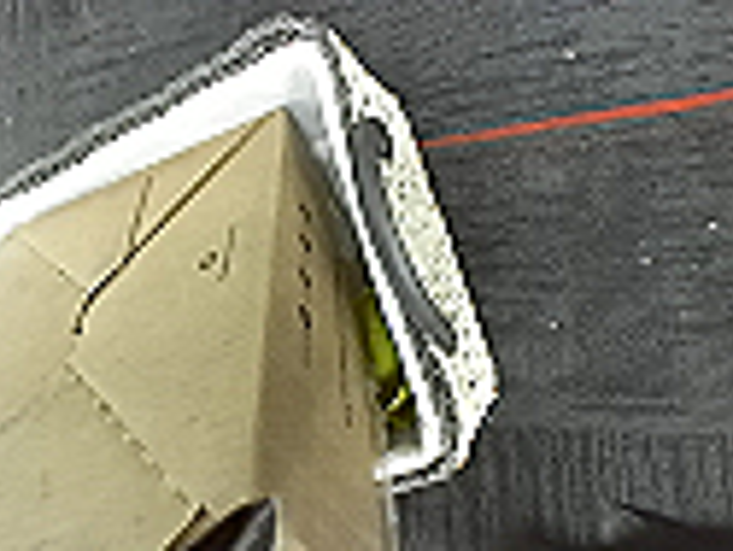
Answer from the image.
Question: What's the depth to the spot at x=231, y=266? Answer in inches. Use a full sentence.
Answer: The range from the camera to the spot at x=231, y=266 is 9.9 inches.

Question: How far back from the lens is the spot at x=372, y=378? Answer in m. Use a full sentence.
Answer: Relative to the camera, the spot at x=372, y=378 sits at a depth of 0.337 meters.

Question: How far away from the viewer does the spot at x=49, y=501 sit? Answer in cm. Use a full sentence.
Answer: Seen from the camera, the spot at x=49, y=501 lies at a depth of 18.7 centimeters.

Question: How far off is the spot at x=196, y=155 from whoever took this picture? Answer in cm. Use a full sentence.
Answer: Measured from the camera, the spot at x=196, y=155 is 37.0 centimeters away.

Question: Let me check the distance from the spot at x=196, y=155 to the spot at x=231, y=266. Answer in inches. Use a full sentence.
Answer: The distance of the spot at x=196, y=155 from the spot at x=231, y=266 is about 6.1 inches.

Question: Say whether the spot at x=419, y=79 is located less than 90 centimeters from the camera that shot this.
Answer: Yes.

